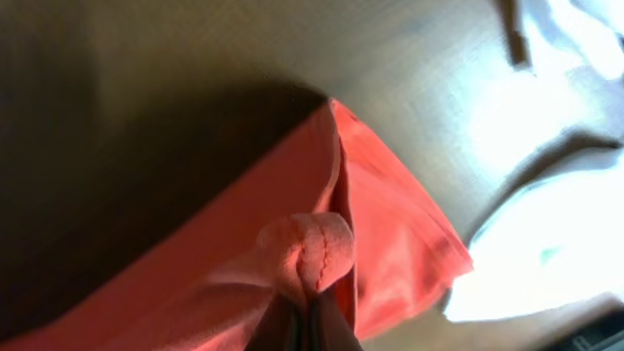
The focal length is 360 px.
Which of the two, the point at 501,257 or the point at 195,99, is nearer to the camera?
the point at 195,99

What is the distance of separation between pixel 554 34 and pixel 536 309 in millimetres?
235

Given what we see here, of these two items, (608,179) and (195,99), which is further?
(608,179)

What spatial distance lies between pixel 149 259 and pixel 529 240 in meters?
0.263

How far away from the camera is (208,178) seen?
21.0 centimetres

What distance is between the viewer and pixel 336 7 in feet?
0.583

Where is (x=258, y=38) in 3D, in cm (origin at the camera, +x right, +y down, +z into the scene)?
(-2.7, -6.9, 17.9)

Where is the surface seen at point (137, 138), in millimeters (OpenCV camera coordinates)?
(-97, -20, 193)

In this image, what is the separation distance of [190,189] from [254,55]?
0.288ft

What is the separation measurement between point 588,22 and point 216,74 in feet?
0.605

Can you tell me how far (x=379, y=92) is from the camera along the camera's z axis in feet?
0.660

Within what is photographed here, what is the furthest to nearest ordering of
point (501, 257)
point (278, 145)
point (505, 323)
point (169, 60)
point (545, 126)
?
1. point (505, 323)
2. point (501, 257)
3. point (545, 126)
4. point (278, 145)
5. point (169, 60)

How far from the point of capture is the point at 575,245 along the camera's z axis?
262 millimetres

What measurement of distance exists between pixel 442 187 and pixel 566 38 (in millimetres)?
104

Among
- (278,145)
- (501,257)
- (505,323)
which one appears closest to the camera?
(278,145)

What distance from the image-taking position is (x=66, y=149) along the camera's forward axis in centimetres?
19.1

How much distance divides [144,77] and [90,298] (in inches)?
6.19

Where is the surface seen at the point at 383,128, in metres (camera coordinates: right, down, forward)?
(0.042, -0.028, 0.212)

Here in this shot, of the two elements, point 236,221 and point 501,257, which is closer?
point 236,221

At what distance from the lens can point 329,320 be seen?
0.235 feet

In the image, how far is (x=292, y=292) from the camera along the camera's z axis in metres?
0.088

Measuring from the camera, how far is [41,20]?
162mm

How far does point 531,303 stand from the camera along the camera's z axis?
29.6cm
